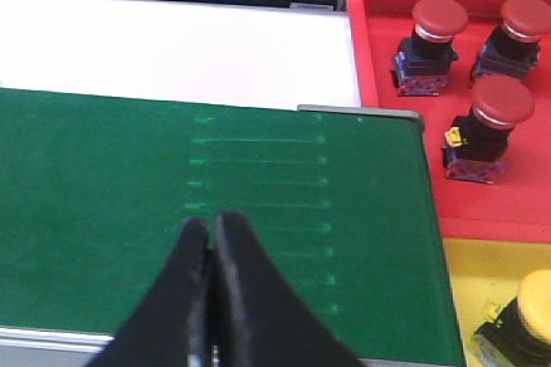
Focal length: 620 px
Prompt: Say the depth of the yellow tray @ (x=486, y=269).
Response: Approximately 386 millimeters

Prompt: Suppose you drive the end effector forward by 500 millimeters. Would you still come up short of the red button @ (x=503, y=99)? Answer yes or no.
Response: No

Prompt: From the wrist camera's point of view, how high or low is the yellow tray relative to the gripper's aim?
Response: 166 millimeters down

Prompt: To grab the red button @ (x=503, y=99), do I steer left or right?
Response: Right

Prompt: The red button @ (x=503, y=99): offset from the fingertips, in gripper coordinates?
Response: 179 millimeters to the right; 68 millimeters down; 266 millimeters forward

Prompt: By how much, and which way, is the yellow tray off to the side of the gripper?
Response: 167 millimeters to the right

